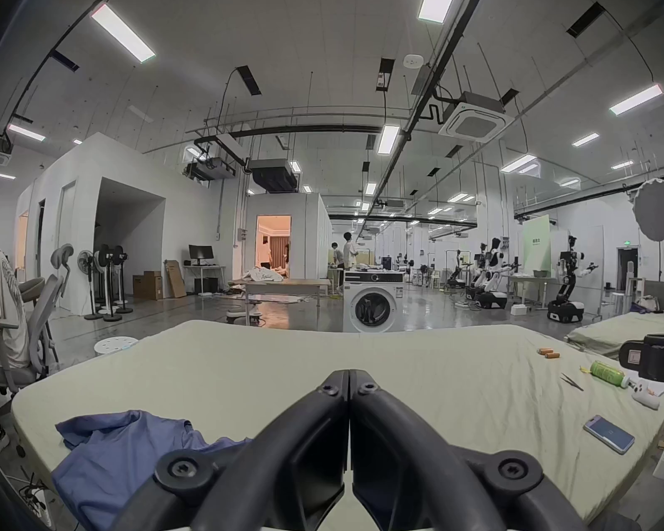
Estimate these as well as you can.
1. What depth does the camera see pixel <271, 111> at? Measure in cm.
584.3 centimeters.
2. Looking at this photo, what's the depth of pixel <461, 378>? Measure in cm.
63.5 centimeters.
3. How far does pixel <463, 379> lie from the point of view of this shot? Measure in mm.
630 millimeters.
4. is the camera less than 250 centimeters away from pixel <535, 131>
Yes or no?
No.
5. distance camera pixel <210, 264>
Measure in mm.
5935 millimeters.
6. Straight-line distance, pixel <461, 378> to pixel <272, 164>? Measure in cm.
621.6 centimeters.
